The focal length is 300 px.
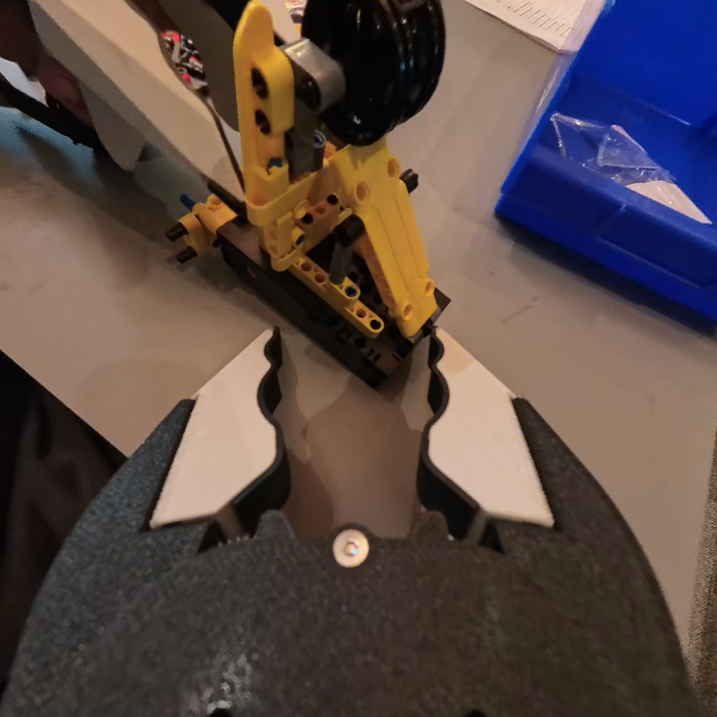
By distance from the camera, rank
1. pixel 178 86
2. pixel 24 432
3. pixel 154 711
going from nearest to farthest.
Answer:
1. pixel 154 711
2. pixel 178 86
3. pixel 24 432

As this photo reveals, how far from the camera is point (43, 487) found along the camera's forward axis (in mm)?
191

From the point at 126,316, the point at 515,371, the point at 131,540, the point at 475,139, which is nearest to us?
the point at 131,540

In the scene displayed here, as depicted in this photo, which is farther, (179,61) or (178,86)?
(179,61)

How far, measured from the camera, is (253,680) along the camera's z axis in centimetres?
3.9

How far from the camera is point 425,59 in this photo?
7.3 cm

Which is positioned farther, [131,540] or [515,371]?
[515,371]

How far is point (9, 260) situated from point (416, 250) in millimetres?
197

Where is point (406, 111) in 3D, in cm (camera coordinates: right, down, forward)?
(1.3, -6.5, 7.9)

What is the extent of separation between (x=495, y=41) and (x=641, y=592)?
1.553ft

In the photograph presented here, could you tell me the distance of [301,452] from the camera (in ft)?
0.452

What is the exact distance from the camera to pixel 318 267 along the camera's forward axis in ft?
0.440

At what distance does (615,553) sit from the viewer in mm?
55

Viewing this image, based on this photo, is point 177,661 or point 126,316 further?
point 126,316

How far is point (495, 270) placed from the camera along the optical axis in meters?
0.199

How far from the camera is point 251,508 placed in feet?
0.214

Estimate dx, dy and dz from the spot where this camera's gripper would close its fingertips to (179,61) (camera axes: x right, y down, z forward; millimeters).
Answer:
(-125, -192, 56)

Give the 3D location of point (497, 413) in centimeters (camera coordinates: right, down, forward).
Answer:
(4.0, 1.6, 8.6)

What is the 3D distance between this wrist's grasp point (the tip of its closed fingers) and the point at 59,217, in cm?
17.1

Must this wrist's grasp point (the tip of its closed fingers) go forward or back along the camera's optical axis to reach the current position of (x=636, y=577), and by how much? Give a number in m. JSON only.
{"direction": "back", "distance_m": 0.101}

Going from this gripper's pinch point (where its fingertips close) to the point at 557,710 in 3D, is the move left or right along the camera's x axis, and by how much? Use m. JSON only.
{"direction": "right", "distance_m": 0.024}

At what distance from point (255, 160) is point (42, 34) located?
2.60 inches

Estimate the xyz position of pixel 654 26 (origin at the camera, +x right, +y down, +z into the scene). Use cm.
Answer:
(27.4, -30.7, 27.9)

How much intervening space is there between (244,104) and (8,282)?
0.158 metres

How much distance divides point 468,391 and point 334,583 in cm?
6.5

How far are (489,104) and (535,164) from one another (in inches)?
6.47

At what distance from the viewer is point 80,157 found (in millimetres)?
178
